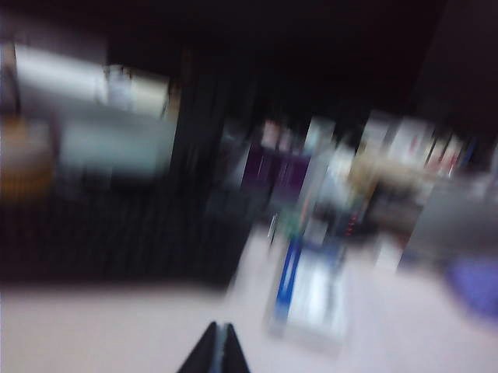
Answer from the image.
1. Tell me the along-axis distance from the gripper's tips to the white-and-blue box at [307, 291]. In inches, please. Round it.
12
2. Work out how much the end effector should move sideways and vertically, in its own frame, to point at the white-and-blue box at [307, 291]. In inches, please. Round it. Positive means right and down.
(3, 12)
